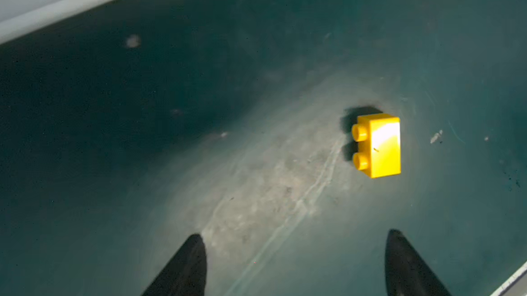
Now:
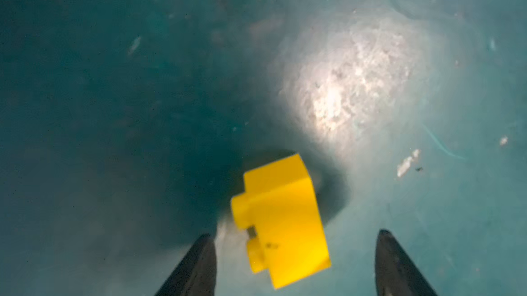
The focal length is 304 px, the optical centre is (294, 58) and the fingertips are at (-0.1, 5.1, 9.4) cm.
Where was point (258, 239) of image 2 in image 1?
[368, 146]
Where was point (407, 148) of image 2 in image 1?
[437, 127]
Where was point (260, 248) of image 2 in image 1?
[369, 150]
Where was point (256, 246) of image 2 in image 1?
[366, 150]
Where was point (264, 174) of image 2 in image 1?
[370, 116]
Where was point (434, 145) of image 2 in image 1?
[450, 129]
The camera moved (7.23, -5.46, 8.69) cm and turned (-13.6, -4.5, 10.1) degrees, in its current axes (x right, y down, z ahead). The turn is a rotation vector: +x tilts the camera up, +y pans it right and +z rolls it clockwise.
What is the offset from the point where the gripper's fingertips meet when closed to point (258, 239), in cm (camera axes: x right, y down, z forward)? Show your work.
In image 1: (368, 146)
Lens distortion: small
Without the rotation = (368, 146) rotated by (13.6, 4.5, -10.1) degrees = (399, 57)
Shift in y = 57 − 239 = -182 px
Pixels from centre = 57 − 58 = -1 px
Depth = (focal length × move down − pixels from centre × move ahead) / shift = (304 × (-5.46) − (-1) × 8.69) / (-182) = (-1659.84 − (-8.69)) / (-182) = -1651.15 / (-182) = 9.1 cm
Right of the camera ≈ -1.1 cm
Down from the camera ≈ 5.0 cm
Offset = (right, down, depth) − fingertips = (-1.1, 5.0, 9.1) − (-0.1, 5.1, 9.4) = (-1.0, -0.1, -0.3) cm
Between the fingers? yes
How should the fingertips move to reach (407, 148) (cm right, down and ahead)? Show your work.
In image 1: (437, 127)
Lens distortion: small
Without the rotation = (437, 127) rotated by (13.6, 4.5, -10.1) degrees = (469, 27)
Shift in y = 27 − 148 = -121 px
Pixels from centre = 27 − 58 = -31 px
Depth = (focal length × move down − pixels from centre × move ahead) / shift = (304 × (-5.46) − (-31) × 8.69) / (-121) = (-1659.84 − (-269.39)) / (-121) = -1390.45 / (-121) = 11.5 cm
Right of the camera ≈ 4.3 cm
Down from the camera ≈ 3.1 cm
Offset = (right, down, depth) − fingertips = (4.3, 3.1, 11.5) − (-0.1, 5.1, 9.4) = (4.4, -2.0, 2.1) cm
Between the fingers? no
